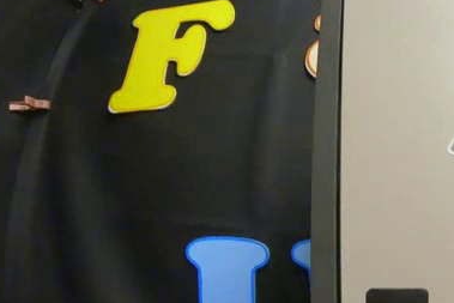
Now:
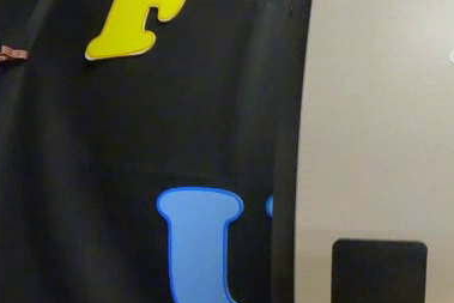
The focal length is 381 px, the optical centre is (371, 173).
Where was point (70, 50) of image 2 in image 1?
[92, 102]
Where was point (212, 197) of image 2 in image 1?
[240, 245]
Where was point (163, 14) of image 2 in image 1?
[182, 68]
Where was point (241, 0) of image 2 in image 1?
[256, 53]
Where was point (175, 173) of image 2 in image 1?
[202, 222]
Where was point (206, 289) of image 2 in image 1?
out of view
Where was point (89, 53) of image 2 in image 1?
[112, 106]
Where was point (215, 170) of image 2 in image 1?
[240, 220]
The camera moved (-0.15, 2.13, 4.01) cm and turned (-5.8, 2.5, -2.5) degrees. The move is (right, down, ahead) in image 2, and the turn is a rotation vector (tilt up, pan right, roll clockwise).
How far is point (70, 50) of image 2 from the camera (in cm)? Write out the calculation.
In image 1: (92, 102)
Lens distortion: too large to triangulate
Estimated depth ≈ 59.8 cm
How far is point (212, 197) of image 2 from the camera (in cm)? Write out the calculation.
In image 1: (240, 245)
Lens distortion: too large to triangulate
Estimated depth ≈ 59.2 cm
